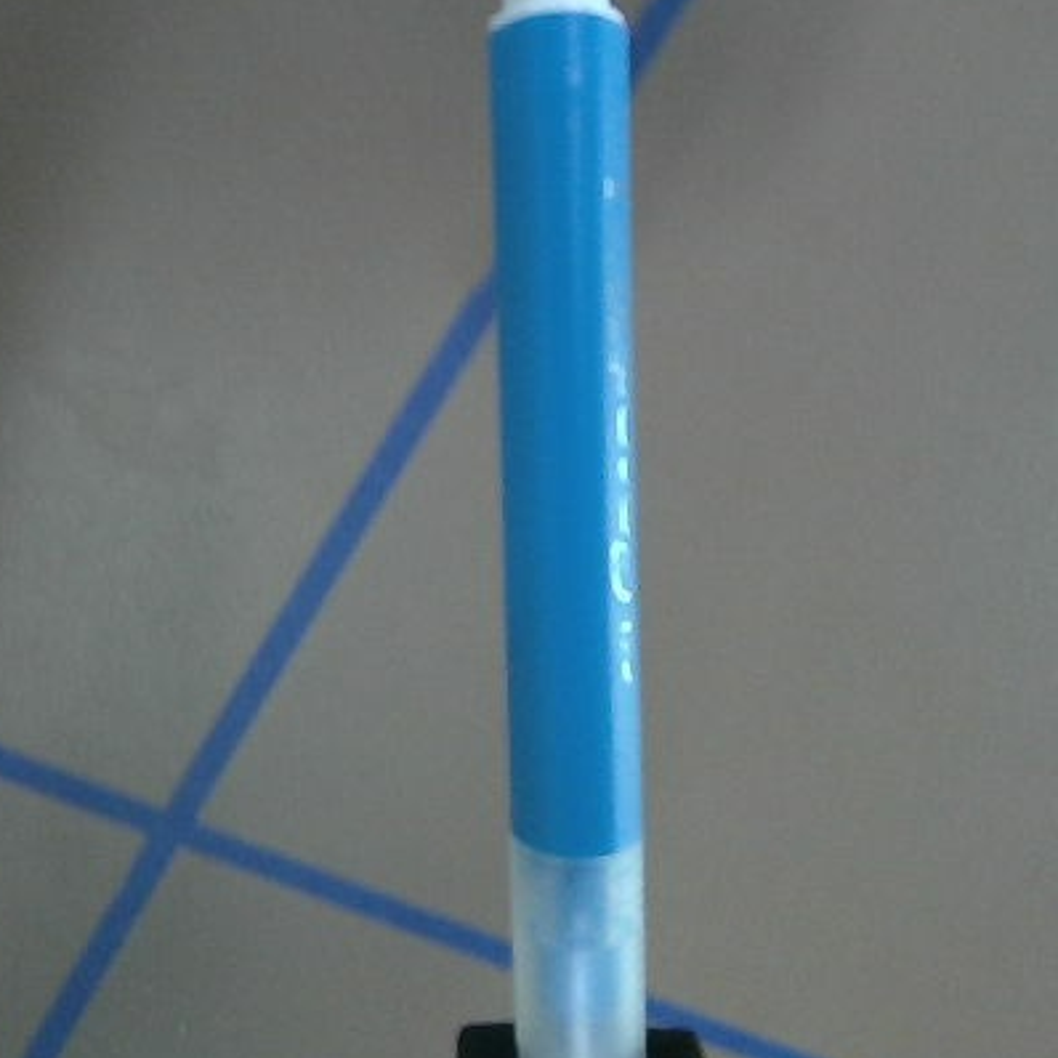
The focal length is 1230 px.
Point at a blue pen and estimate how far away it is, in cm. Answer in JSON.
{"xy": [556, 35], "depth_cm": 12.3}
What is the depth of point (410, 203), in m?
0.345
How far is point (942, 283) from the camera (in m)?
0.377
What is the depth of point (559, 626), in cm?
12.9
